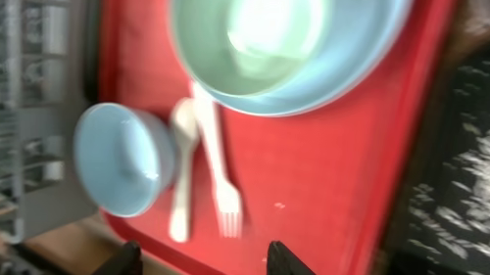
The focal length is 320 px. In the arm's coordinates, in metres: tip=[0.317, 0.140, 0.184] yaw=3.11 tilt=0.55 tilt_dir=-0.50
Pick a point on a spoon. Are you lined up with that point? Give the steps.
Spoon: at (183, 121)
Going straight down, the gripper lands at: (317, 144)
Gap right in the picture: about -0.130 m
Gap up in the picture: about 0.009 m
Picture right, in the arm's axes = (cos(yaw), sin(yaw)) = (cos(3.11), sin(3.11)) = (-1.000, 0.032)
Picture up, in the arm's axes = (-sin(yaw), cos(yaw)) = (-0.032, -1.000)
Move = gap right * picture right + gap up * picture up = -0.130 * (-1.000, 0.032) + 0.009 * (-0.032, -1.000) = (0.130, -0.013) m
Goal = tip + move = (0.317, 0.140) + (0.130, -0.013) = (0.447, 0.127) m
Length of the move = sqrt(0.130^2 + (-0.013)^2) = 0.131 m
Lined up (within 0.02 m)? 0.131 >= 0.02, so no
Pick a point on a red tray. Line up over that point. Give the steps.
Red tray: at (315, 175)
Going straight down, the gripper lands at: (317, 144)
Gap right in the picture: about 0.000 m
Gap up in the picture: about -0.027 m
Picture right, in the arm's axes = (cos(yaw), sin(yaw)) = (cos(3.11), sin(3.11)) = (-1.000, 0.032)
Picture up, in the arm's axes = (-sin(yaw), cos(yaw)) = (-0.032, -1.000)
Move = gap right * picture right + gap up * picture up = 0.000 * (-1.000, 0.032) + (-0.027) * (-0.032, -1.000) = (0.001, 0.027) m
Goal = tip + move = (0.317, 0.140) + (0.001, 0.027) = (0.318, 0.167) m
Length of the move = sqrt(0.001^2 + 0.027^2) = 0.027 m
Lined up before moving (within 0.02 m)? 0.027 >= 0.02, so no
